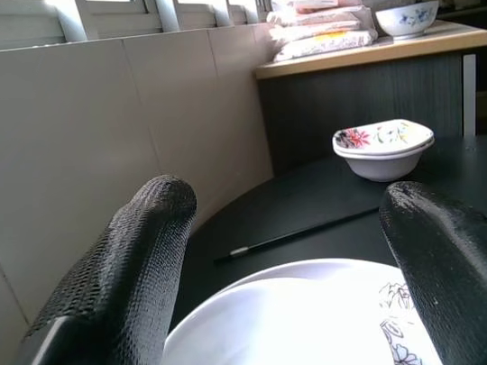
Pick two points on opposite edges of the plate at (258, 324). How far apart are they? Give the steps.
True span ≈ 12.7 cm
Edges: (179, 324), (379, 324)
Apparent span = 379 − 179 = 200 px
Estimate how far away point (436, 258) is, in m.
0.073
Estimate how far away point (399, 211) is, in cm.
9.0
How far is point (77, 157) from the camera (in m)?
0.328
